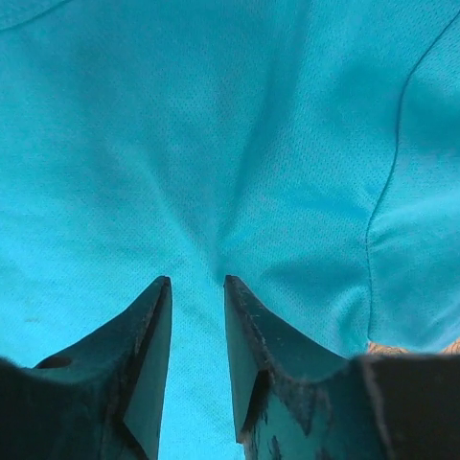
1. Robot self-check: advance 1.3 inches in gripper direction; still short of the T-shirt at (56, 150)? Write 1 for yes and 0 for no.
1
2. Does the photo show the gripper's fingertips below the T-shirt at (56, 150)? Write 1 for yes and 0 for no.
1
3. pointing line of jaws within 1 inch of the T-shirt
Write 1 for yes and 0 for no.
0
